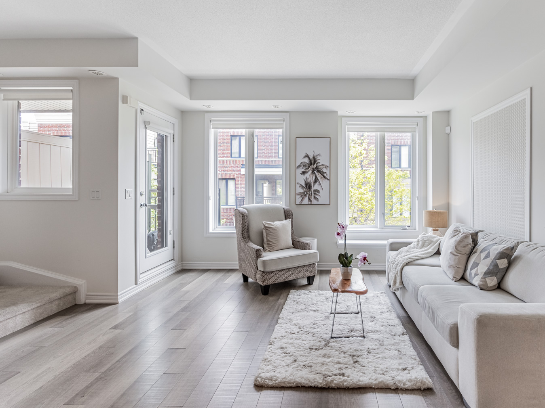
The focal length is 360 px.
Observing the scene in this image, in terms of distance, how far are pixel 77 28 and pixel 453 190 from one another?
4861 millimetres

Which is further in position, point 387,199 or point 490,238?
point 387,199

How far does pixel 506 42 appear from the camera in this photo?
103 inches

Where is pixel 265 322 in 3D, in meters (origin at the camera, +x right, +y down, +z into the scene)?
(-0.05, 1.09, 3.35)

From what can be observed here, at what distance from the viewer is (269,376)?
231 cm

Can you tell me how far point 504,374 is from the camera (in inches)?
68.5

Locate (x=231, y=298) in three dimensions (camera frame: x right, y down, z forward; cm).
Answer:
(-45, 106, 417)

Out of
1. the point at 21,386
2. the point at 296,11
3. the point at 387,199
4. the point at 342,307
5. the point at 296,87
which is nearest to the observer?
the point at 21,386

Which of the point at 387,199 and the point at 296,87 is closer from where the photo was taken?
the point at 296,87

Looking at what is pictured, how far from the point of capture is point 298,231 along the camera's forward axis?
552cm

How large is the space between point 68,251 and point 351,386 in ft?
11.0

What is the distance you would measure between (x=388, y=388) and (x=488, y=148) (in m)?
2.92

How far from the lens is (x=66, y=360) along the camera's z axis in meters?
2.74

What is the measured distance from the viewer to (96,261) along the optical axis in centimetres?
409

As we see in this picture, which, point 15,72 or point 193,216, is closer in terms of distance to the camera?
point 15,72

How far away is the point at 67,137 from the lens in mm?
4271

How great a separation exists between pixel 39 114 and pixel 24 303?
2088 millimetres

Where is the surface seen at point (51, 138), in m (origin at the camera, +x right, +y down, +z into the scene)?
(-2.45, -0.74, 4.29)

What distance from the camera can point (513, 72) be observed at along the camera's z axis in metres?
3.21

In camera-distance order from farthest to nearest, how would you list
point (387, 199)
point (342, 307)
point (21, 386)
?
1. point (387, 199)
2. point (342, 307)
3. point (21, 386)

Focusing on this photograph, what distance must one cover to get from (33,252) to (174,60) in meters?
2.60

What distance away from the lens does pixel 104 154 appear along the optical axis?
403cm

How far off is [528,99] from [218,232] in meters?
4.33
